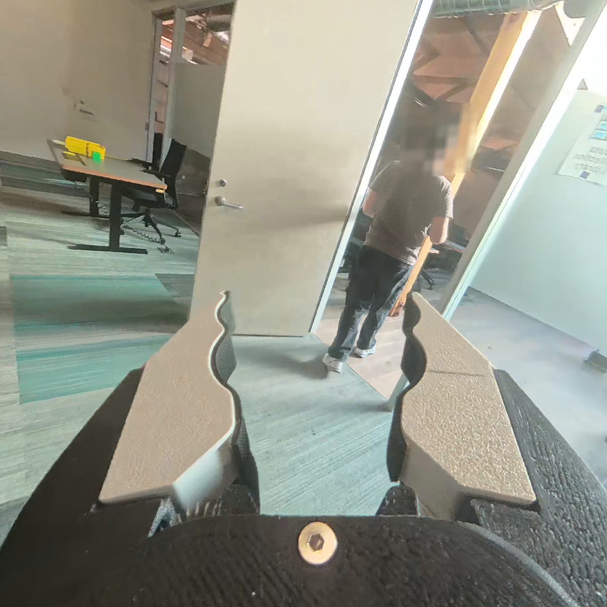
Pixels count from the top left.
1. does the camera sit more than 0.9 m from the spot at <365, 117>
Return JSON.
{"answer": true}
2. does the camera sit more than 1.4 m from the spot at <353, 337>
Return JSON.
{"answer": true}
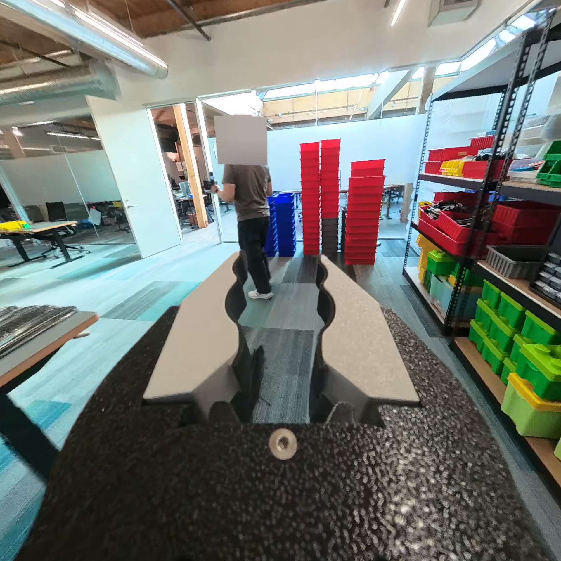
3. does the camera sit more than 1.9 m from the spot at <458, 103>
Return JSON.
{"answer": true}
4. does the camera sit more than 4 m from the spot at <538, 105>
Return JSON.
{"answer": false}
